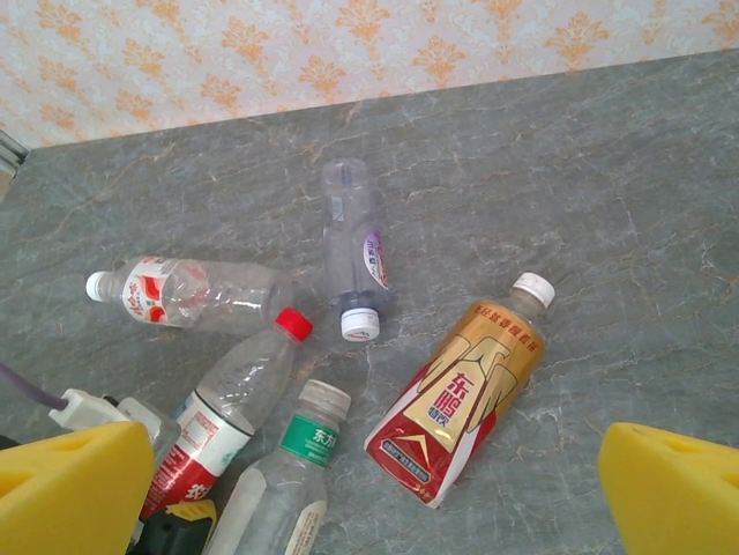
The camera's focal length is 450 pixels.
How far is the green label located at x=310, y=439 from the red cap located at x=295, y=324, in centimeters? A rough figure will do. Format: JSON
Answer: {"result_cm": 10}
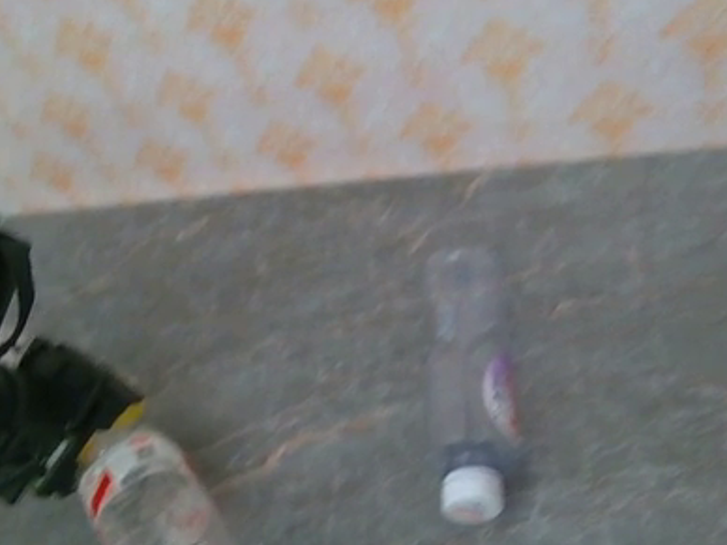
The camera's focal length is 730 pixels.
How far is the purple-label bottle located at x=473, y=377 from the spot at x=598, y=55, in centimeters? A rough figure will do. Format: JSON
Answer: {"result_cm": 26}
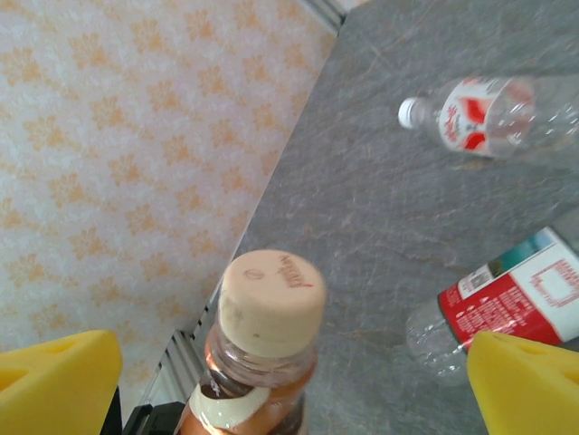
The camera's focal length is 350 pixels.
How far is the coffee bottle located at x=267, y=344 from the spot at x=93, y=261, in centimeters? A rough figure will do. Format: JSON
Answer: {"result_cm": 61}
